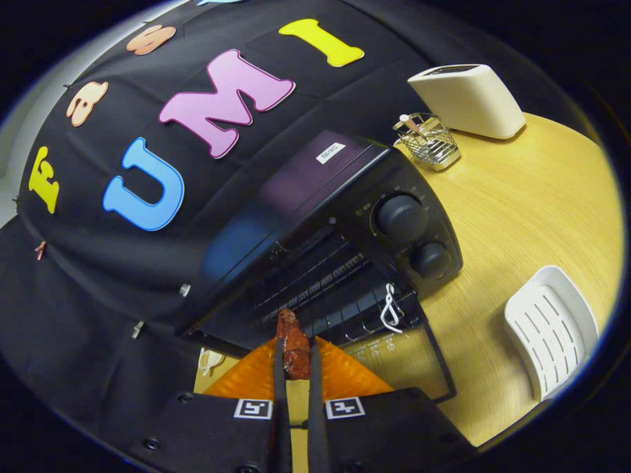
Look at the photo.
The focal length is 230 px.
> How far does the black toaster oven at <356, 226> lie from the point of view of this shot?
The distance from the camera to the black toaster oven at <356, 226> is 167 mm.
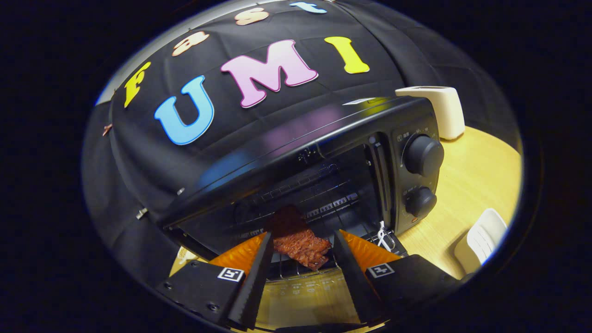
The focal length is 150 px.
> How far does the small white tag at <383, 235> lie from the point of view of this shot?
The distance from the camera to the small white tag at <383, 235> is 149 mm.
